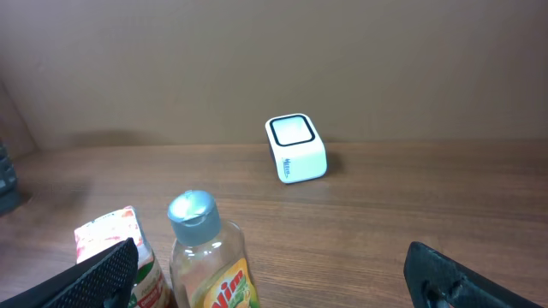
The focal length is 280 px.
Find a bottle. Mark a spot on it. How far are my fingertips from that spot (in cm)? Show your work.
Where the fingertips would meet: at (270, 255), depth ≈ 9.5 cm
Bottle: at (211, 278), depth ≈ 18.6 cm
Ahead = object depth − fingertip depth = 18.6 − 9.5 = 9.1 cm
Right of the fingertips ≈ -4.0 cm
Down from the fingertips ≈ 4.9 cm
Total distance = √(ahead² + right² + down²) = √(9.1² + (-4.0)² + 4.9²) = 11.1 cm
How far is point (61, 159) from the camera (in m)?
0.782
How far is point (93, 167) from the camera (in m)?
0.695
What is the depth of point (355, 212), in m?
0.403
